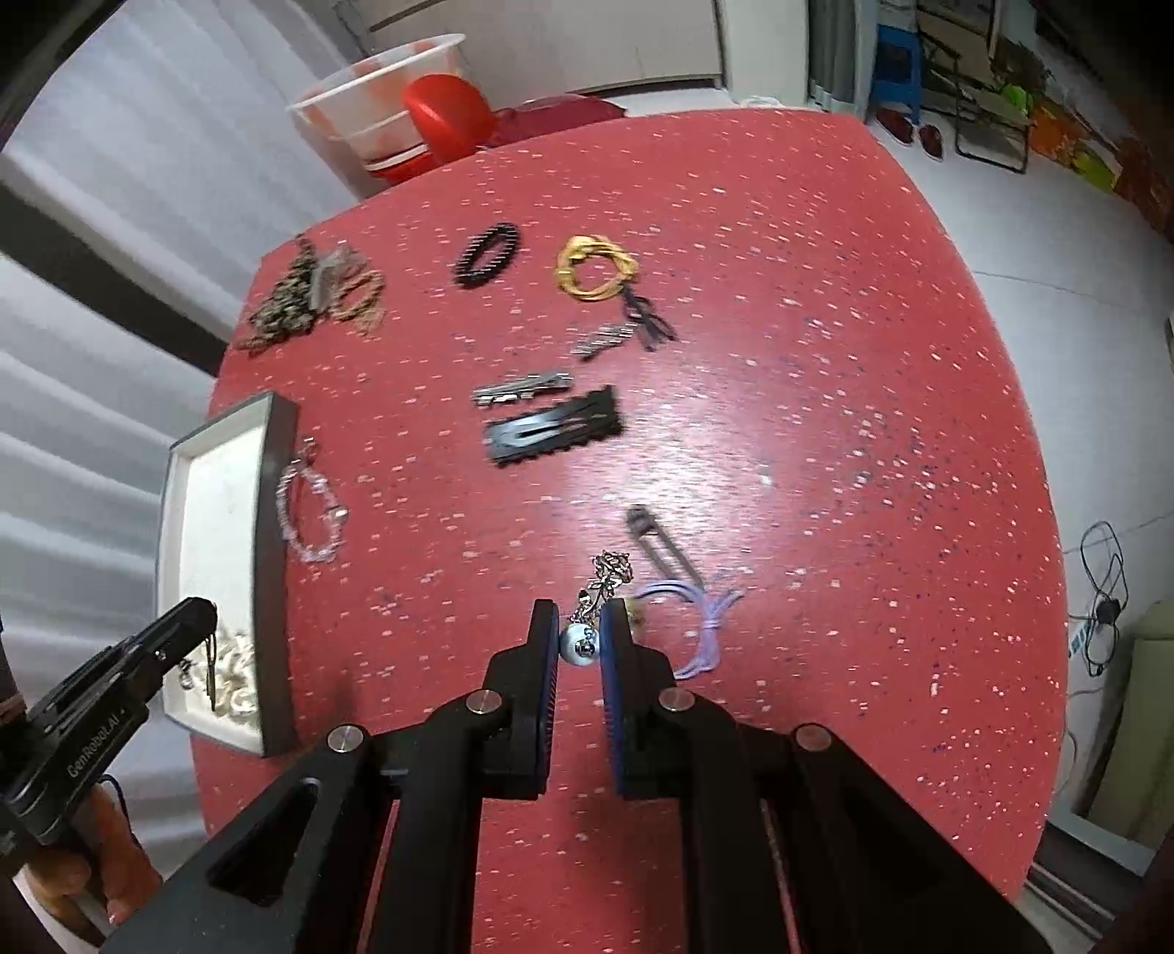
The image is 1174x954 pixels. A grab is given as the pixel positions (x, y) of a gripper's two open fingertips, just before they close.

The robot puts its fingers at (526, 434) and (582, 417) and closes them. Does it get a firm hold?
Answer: No

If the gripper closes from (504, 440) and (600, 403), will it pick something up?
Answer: No

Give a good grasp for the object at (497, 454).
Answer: [[484, 448], [627, 403]]

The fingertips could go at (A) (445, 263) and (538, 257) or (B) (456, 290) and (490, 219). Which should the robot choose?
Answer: A

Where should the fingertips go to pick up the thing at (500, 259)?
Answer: [[468, 298], [514, 219]]

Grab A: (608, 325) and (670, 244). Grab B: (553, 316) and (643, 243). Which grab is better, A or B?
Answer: B

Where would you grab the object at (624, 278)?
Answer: [[567, 314], [619, 233]]

